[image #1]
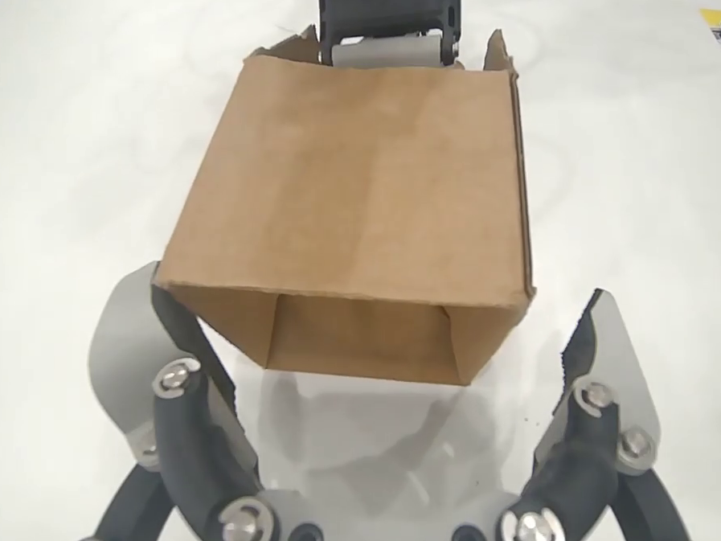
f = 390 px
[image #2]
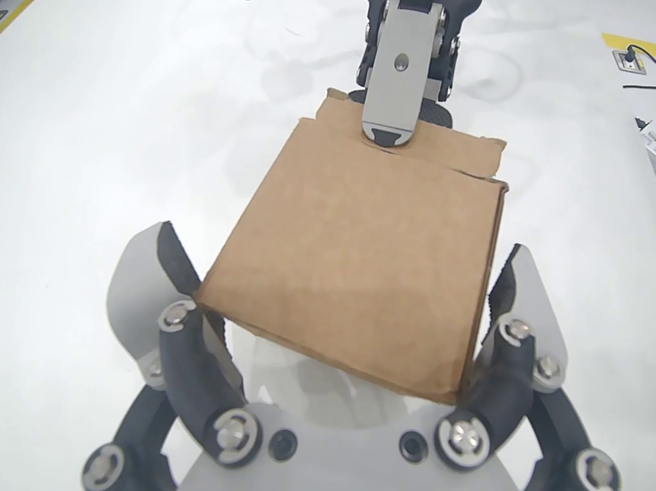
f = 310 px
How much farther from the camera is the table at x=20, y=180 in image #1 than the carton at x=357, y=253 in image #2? 109 mm
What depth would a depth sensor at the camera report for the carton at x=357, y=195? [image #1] ~97 mm
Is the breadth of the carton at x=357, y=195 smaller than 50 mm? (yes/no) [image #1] No
